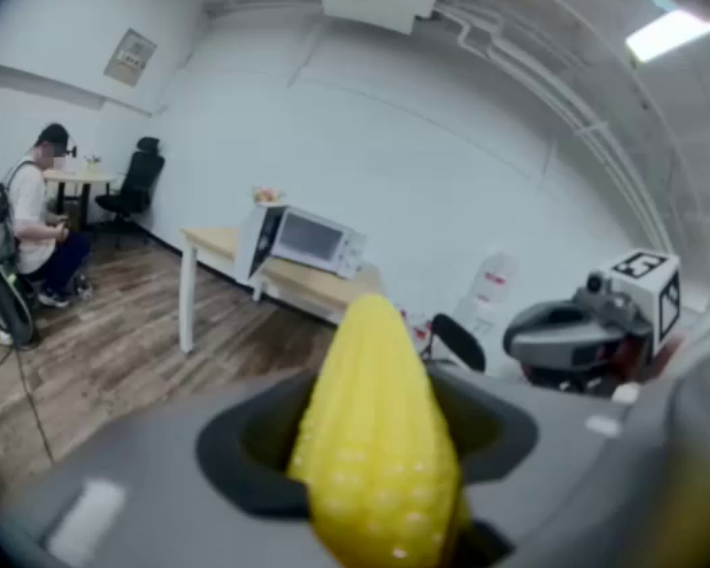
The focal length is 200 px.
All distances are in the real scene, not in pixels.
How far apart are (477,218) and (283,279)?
5.388ft

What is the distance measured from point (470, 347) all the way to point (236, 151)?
2.42 metres

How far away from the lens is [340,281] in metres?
0.97

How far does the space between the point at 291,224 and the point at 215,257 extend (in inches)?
14.75

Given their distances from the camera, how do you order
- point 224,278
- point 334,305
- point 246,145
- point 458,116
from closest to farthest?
1. point 334,305
2. point 458,116
3. point 246,145
4. point 224,278

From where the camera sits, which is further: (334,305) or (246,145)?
(246,145)

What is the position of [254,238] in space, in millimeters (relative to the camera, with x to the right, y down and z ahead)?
(-276, -122, 518)

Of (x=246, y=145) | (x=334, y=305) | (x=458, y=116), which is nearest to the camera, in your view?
(x=334, y=305)

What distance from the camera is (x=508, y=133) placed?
1298mm

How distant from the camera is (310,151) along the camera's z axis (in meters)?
1.53

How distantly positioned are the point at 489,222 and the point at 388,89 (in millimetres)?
1504

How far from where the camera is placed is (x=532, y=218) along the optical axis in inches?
57.87

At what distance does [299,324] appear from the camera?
6.143 feet

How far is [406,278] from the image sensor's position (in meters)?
1.73

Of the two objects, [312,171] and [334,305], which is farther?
[312,171]

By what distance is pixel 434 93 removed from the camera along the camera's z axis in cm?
128.0

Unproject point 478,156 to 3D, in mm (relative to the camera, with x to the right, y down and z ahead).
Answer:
(1078, -1114, 1393)

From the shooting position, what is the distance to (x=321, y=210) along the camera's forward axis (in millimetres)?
1655

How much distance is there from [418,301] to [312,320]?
105.4 cm

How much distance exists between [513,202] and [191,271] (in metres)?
2.43

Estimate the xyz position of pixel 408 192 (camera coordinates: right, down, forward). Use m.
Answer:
(0.443, -0.759, 1.543)

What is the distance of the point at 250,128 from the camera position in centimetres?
150.5

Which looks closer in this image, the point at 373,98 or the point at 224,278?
the point at 373,98
